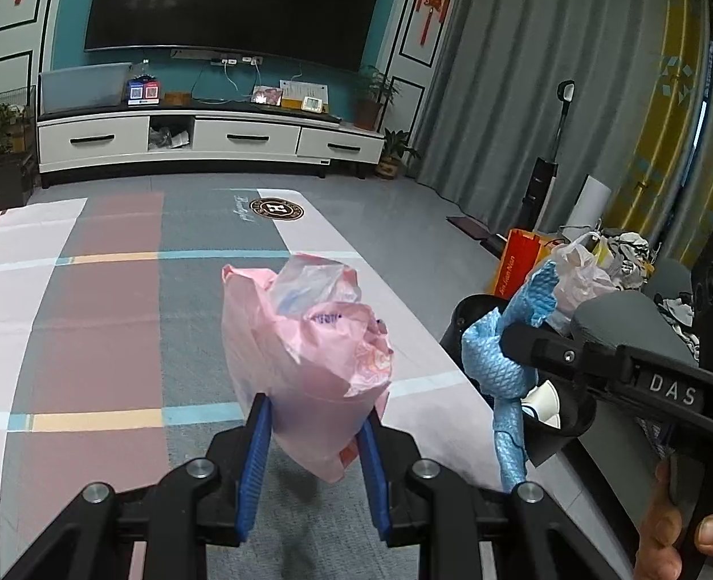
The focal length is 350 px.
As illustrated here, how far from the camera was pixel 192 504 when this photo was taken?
0.06 m

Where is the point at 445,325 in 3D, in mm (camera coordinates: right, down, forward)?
(307, 119, 1174)

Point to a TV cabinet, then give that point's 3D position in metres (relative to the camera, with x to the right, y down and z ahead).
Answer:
(211, 138), at (-0.742, -0.822, 1.619)

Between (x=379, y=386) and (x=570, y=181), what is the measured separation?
85.26 inches

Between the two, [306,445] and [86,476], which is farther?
[86,476]

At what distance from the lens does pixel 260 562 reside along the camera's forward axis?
143 mm

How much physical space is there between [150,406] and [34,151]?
186.1 centimetres

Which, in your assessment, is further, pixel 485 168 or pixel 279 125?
pixel 485 168

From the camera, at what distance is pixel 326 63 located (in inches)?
74.57

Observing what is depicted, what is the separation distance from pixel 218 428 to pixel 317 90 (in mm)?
2284

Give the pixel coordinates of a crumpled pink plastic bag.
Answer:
(308, 360)

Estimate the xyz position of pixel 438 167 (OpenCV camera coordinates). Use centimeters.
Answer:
(66.3, -96.7, 261.9)

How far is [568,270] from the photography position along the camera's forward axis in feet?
3.05

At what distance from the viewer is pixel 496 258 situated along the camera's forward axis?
1900 mm

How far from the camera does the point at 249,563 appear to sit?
141 millimetres

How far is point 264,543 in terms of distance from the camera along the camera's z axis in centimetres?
15.3

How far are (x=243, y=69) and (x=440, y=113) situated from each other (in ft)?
5.00

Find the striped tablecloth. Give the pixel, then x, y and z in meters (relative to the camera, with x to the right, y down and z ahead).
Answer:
[97,348], at (-0.204, 0.044, 0.219)

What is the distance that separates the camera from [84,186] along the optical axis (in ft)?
4.34

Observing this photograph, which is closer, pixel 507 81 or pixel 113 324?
pixel 113 324
